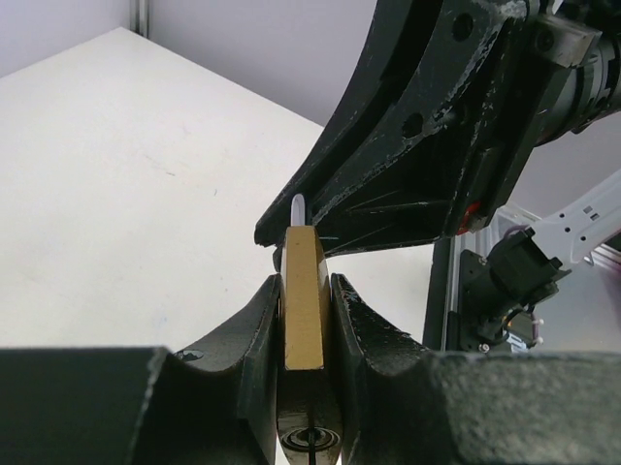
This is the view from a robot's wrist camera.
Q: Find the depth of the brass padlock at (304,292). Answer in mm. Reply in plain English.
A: The brass padlock at (304,292) has a depth from the camera of 100 mm.
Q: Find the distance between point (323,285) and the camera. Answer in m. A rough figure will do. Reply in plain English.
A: Point (323,285) has a depth from the camera of 0.11 m.
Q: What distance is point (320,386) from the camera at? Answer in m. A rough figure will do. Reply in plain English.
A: In this image, the depth of point (320,386) is roughly 0.09 m.
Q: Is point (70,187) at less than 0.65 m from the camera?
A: Yes.
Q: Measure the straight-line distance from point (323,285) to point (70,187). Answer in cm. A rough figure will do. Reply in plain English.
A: Between point (323,285) and point (70,187), the distance is 47 cm.
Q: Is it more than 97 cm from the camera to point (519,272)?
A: No.
